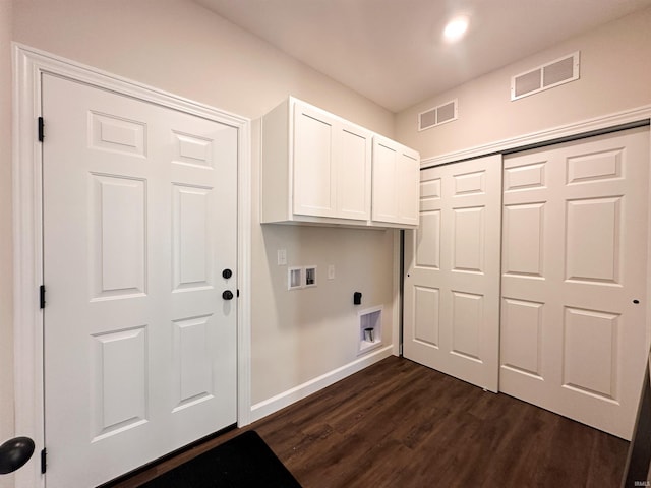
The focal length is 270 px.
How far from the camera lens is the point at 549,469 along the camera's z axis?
1.58m

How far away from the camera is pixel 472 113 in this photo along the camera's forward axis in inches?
97.3

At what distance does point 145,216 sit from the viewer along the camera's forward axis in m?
1.53

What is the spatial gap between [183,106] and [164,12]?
0.53 metres

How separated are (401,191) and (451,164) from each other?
607 mm

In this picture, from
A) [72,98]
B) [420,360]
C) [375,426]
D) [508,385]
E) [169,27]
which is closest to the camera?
[72,98]

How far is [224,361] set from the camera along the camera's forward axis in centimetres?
184

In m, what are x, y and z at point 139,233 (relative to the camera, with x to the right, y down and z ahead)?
(-1.04, -0.06, 1.52)

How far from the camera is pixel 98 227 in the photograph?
1.41 meters

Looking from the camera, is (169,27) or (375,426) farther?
(375,426)

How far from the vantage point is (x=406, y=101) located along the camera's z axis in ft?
9.37

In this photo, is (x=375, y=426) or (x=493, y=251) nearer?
(x=375, y=426)

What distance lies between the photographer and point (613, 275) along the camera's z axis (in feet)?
6.09

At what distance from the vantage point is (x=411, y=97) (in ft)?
9.12

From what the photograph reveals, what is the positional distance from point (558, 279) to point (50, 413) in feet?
10.7

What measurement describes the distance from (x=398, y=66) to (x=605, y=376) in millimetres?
2813

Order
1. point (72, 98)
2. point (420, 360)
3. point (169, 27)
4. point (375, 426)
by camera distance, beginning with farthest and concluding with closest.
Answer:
point (420, 360), point (375, 426), point (169, 27), point (72, 98)

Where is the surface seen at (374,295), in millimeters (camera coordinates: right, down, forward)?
(529, 550, 2893)

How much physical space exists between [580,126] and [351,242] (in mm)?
1899

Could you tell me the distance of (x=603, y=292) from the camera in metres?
1.89

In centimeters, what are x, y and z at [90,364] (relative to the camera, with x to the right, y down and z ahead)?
(-122, 62, 139)

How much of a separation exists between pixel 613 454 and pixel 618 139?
6.67ft

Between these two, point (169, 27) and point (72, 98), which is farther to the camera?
point (169, 27)
